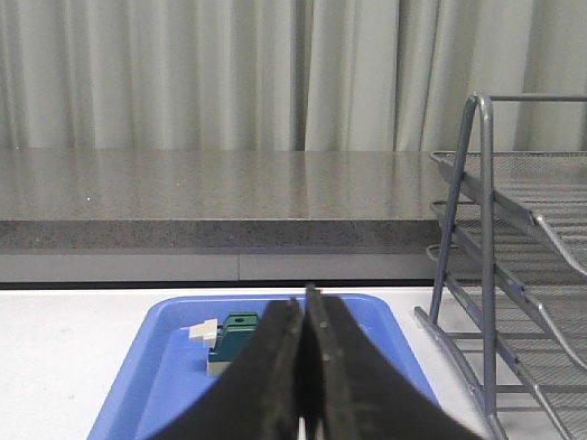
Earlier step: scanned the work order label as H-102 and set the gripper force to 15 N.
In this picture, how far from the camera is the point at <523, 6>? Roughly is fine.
approximately 1.18 metres
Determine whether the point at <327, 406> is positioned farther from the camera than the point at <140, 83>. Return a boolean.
false
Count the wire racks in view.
One wire rack.
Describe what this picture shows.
A dark gripper reaches over a blue tray holding a small green and white item on a white surface, with a grey metal wire rack on the right and a grey ledge and pale curtain-like panels behind.
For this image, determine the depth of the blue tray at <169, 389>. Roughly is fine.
approximately 0.51 metres
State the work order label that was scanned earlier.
The work order label scanned earlier was H-102.
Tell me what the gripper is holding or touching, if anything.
Nothing can be clearly seen in the gripper's grasp.
